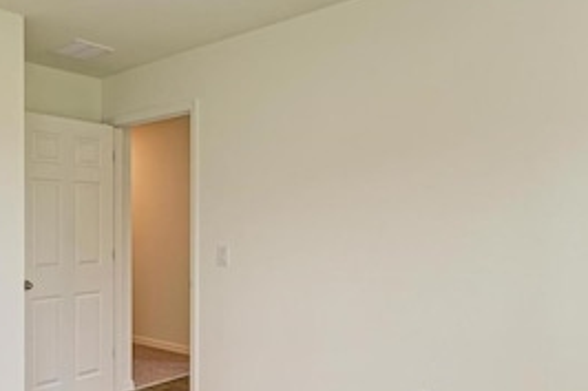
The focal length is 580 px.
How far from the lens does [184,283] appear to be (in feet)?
18.3

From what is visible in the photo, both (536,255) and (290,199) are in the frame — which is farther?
(290,199)

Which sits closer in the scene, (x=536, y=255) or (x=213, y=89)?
(x=536, y=255)

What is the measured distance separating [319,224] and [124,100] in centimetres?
175

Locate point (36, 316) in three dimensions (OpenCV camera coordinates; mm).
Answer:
(-1663, 784, 3441)

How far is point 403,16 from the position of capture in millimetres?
2884

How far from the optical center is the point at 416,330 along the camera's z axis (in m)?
2.77

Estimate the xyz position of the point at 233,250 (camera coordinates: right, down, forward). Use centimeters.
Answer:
(-38, 33, 340)

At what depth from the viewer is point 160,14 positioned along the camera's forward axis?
9.78 ft

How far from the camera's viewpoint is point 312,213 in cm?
311

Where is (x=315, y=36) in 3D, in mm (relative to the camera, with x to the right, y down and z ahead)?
(69, -813, 3155)

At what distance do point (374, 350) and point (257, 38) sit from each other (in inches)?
70.5

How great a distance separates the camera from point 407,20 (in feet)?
9.42

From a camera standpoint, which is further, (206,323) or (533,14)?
(206,323)

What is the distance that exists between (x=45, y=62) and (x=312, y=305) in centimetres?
232

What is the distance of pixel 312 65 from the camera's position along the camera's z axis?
3153 millimetres

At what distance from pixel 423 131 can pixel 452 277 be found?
66cm

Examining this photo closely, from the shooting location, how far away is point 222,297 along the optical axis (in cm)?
344

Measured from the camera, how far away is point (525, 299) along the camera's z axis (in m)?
2.54

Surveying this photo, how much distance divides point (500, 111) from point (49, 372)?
2945 mm

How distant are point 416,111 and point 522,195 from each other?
584 mm
